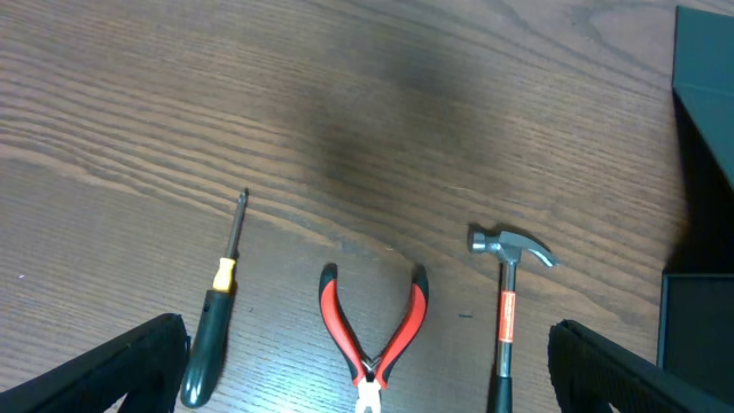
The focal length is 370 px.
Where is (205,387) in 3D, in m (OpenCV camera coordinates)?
(-0.110, 0.121, 0.248)

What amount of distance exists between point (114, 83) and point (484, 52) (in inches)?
12.08

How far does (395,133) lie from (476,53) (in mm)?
102

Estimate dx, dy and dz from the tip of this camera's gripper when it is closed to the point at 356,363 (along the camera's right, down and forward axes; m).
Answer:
(-0.008, 0.074, 0.161)

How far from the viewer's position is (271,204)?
28.6 centimetres

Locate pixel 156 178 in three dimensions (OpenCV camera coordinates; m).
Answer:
(-0.164, -0.022, 0.285)

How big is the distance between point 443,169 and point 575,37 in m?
0.171

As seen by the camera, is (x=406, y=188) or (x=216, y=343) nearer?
(x=216, y=343)

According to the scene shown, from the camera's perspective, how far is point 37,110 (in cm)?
29.1

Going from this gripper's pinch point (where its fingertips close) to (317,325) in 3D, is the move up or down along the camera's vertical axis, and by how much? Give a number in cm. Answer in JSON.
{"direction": "down", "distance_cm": 5.3}

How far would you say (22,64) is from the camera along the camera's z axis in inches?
11.70

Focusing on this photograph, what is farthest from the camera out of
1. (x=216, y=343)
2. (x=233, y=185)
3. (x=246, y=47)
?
(x=246, y=47)

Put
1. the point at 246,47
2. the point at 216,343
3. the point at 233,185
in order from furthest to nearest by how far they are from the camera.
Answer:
the point at 246,47 → the point at 233,185 → the point at 216,343

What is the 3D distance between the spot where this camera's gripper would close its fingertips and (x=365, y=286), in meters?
0.184

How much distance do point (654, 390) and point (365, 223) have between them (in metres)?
0.231

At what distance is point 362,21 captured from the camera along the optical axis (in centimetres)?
31.7

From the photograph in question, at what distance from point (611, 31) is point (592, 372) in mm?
354

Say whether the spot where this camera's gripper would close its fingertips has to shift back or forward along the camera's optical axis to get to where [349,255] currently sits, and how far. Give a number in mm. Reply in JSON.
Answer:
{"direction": "forward", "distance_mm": 186}

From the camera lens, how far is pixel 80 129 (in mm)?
290

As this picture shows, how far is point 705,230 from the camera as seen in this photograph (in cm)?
29.7

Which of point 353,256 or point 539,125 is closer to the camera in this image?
point 353,256

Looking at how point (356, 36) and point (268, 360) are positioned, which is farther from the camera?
point (356, 36)

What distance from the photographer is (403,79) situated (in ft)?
1.014

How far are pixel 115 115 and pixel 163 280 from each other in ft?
0.453

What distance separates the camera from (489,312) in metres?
0.278

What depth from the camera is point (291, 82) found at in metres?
0.304

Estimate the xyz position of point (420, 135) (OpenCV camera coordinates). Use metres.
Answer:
(0.041, -0.057, 0.301)
